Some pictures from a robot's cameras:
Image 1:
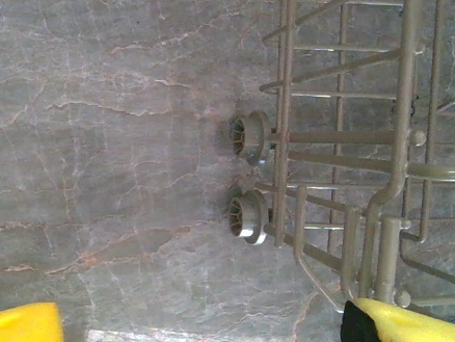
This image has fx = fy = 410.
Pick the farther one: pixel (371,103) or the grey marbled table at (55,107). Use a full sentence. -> Seen from the camera, of pixel (371,103) and the grey marbled table at (55,107) the further one is pixel (371,103).
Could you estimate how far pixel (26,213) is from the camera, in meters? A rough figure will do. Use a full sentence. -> Looking through the camera, pixel (26,213) is about 0.24m away.
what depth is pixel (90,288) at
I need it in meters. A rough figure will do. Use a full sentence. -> From where the picture was taken, pixel (90,288) is about 0.26m away.
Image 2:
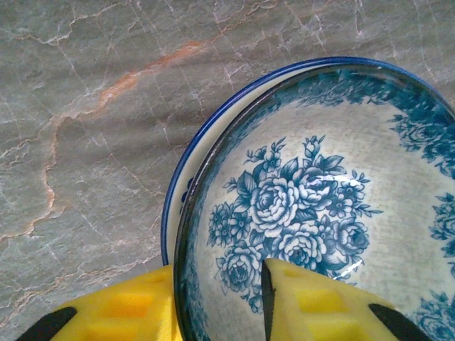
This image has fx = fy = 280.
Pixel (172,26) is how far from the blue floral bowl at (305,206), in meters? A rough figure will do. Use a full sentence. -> Pixel (172,26) lies at a distance from the blue floral bowl at (305,206) of about 0.10m.
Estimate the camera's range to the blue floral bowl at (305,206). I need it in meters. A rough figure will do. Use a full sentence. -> Relative to the camera, the blue floral bowl at (305,206) sits at a depth of 0.13m.
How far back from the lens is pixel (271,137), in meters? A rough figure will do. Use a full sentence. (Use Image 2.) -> The z-distance from the camera to pixel (271,137) is 0.11m.
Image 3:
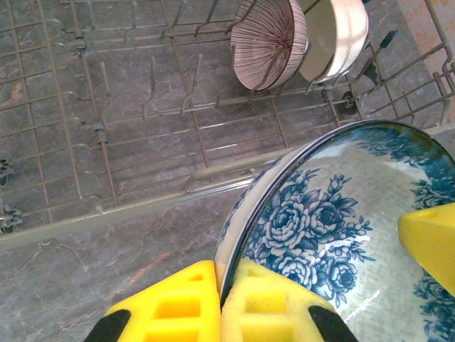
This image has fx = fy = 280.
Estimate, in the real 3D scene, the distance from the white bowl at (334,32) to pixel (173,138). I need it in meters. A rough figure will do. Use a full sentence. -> From the white bowl at (334,32) to pixel (173,138) it is 0.22m.
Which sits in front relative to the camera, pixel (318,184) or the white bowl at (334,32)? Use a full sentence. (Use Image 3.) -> Comparing how far pixel (318,184) and the white bowl at (334,32) are from the camera, the nearer is pixel (318,184).
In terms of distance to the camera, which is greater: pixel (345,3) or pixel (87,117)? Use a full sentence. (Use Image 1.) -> Between pixel (345,3) and pixel (87,117), the one lying at greater depth is pixel (345,3).
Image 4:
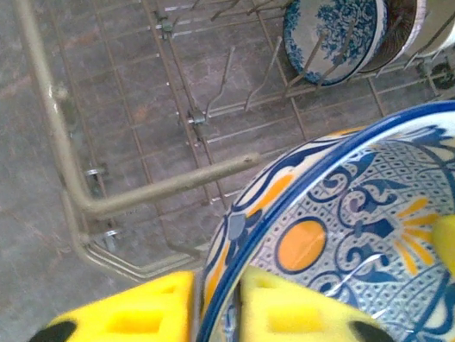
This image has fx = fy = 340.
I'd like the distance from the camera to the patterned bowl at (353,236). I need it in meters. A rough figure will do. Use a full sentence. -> The distance from the camera to the patterned bowl at (353,236) is 0.13m.
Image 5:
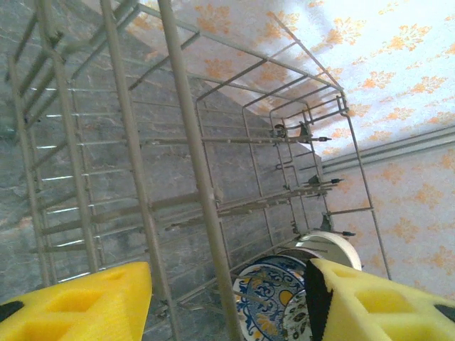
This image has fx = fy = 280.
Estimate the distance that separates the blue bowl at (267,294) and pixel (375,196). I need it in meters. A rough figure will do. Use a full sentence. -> From the blue bowl at (267,294) to pixel (375,196) it is 0.49m.
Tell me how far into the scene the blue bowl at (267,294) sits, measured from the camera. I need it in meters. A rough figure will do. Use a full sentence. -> The distance between the lens and the blue bowl at (267,294) is 0.38m.
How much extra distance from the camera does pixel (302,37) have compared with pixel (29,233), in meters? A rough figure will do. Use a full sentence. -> Behind pixel (29,233), at a greater camera distance, sits pixel (302,37), by 0.15m.
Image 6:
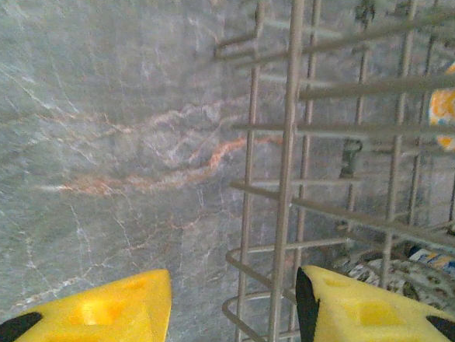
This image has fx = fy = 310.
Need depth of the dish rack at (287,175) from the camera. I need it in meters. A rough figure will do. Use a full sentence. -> The camera sees the dish rack at (287,175) at a depth of 0.12m.
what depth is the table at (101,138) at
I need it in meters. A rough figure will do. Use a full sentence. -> The distance from the camera to the table at (101,138) is 0.16m.
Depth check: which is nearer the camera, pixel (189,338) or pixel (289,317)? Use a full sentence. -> For pixel (189,338) versus pixel (289,317), closer to the camera is pixel (189,338).
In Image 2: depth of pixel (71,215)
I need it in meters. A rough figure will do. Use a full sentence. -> From where the picture was taken, pixel (71,215) is about 0.13m away.
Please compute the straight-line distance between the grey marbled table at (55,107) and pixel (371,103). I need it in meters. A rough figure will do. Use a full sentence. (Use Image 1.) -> The grey marbled table at (55,107) and pixel (371,103) are 0.23m apart.
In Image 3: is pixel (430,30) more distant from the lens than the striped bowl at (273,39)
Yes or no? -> Yes
